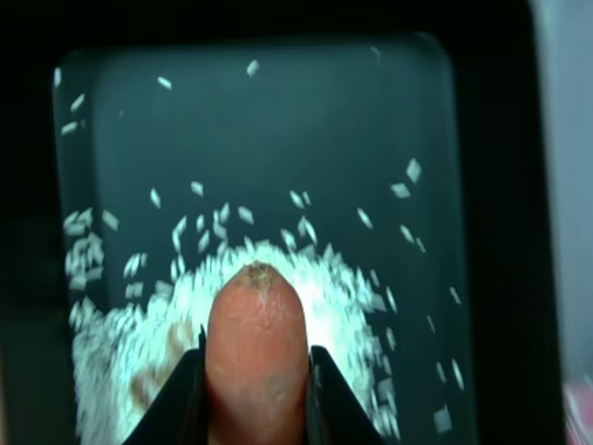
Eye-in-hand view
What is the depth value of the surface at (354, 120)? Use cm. 19.1cm
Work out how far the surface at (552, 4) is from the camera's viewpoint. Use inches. 8.1in
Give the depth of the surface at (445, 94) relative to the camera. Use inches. 7.8in
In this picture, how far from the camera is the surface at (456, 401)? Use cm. 20.1cm
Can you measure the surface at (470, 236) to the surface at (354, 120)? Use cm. 7.1cm
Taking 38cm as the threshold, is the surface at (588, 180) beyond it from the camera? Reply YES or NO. NO
